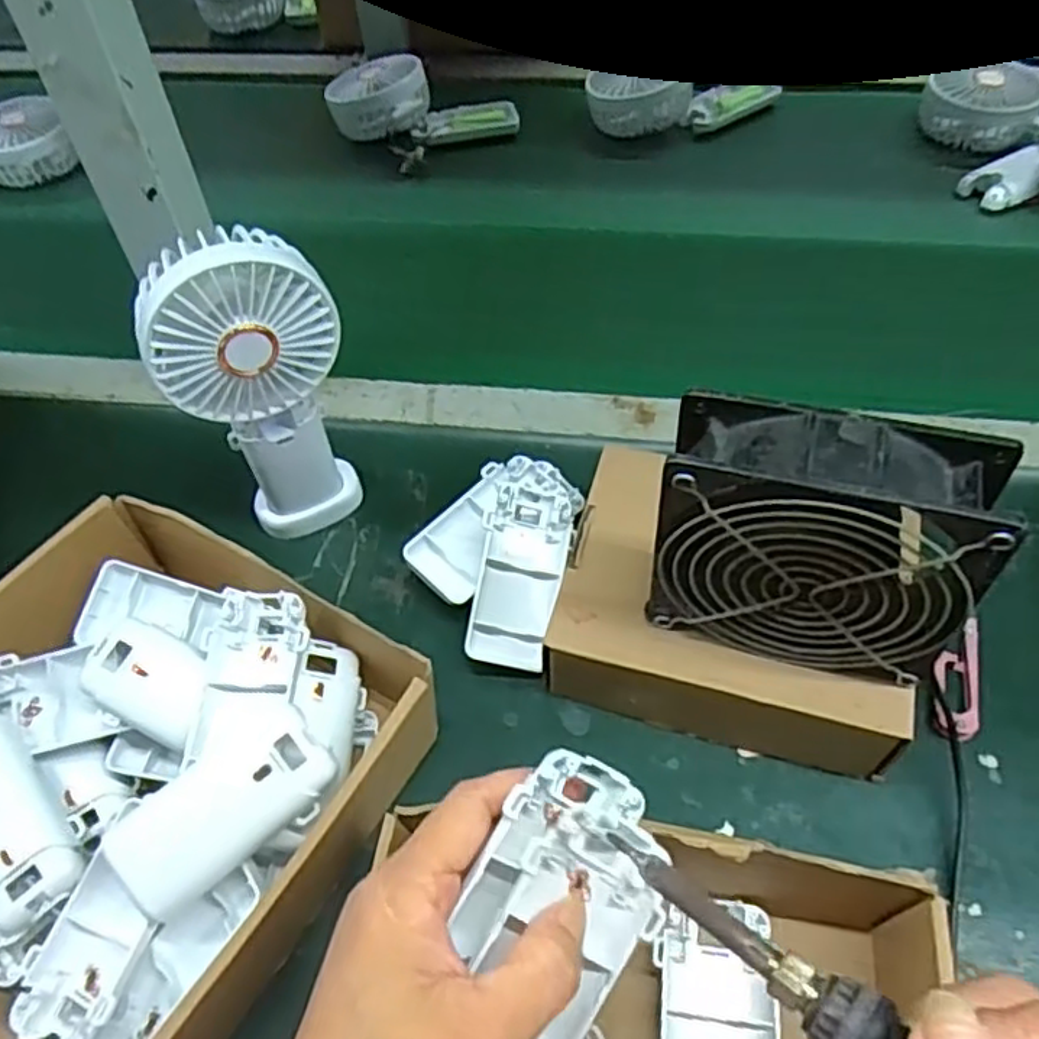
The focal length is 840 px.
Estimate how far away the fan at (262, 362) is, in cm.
43.3
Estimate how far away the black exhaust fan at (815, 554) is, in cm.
34.1
